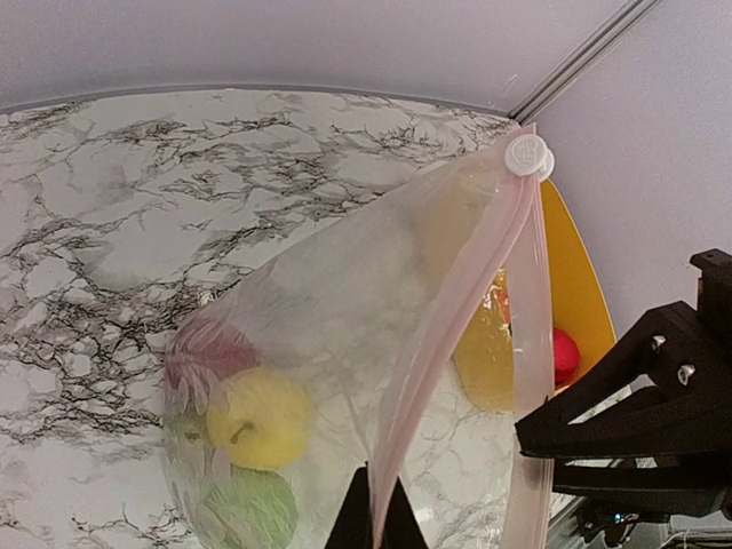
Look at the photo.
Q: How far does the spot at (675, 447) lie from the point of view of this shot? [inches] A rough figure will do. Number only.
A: 3
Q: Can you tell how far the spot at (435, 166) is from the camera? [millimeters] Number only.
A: 578
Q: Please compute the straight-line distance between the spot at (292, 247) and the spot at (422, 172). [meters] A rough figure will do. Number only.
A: 0.25
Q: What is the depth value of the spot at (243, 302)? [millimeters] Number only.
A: 359
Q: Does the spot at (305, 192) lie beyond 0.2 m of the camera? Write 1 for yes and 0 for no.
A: 1
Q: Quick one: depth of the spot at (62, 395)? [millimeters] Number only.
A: 265
